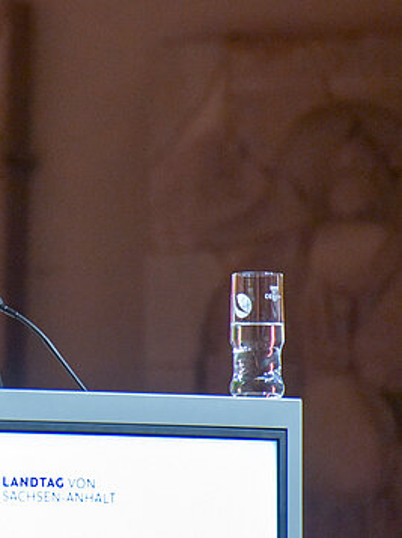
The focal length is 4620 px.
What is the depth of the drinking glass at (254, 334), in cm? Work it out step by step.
Edges: (257, 271), (257, 397)
Actual size ≈ 14.0 cm
Apparent size = 397 − 271 = 126 px
Depth = focal length × actual size ÷ apparent size = 4620 × 14.0 ÷ 126 = 513.3 cm
